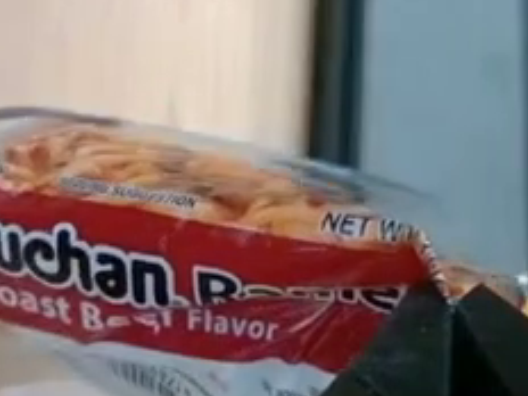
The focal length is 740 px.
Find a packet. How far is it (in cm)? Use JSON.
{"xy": [194, 260], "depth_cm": 11.3}
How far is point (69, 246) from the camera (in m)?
0.117
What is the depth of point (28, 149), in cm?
12.7
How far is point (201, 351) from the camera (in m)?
0.119
